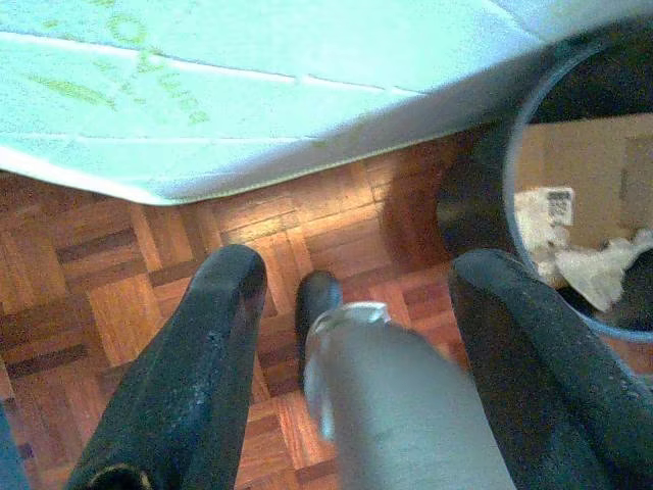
1. Which is at a greater distance from the camera, the spot at pixel (400, 152) or the spot at pixel (535, 366)?
the spot at pixel (400, 152)
2. Between the spot at pixel (155, 107) and the spot at pixel (535, 366), what's the distance? Use mm.
~220 mm
3. please estimate depth for the spot at pixel (22, 52)
Use mm.
~155 mm
4. Pick the nearer of the spot at pixel (113, 371) and the spot at pixel (604, 224).
the spot at pixel (604, 224)
5. What is the distance between the camera and the spot at pixel (155, 107)? Use mm.
~221 mm
6. distance from camera to the spot at pixel (305, 471)? Use mm.
~653 mm
